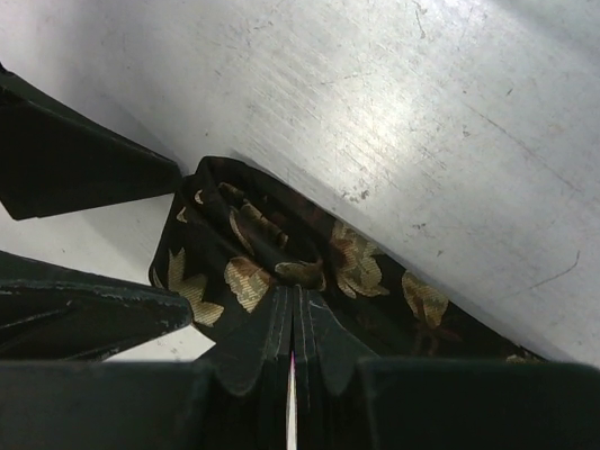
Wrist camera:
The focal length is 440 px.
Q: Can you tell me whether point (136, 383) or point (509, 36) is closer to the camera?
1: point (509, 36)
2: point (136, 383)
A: 2
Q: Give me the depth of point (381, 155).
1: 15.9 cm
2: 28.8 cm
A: 1
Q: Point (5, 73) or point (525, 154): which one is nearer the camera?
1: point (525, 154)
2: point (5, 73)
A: 1
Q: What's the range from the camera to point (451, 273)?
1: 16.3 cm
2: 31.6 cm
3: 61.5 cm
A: 1
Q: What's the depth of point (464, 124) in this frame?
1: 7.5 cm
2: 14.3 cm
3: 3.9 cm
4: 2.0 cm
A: 2
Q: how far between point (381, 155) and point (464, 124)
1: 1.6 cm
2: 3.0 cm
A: 2
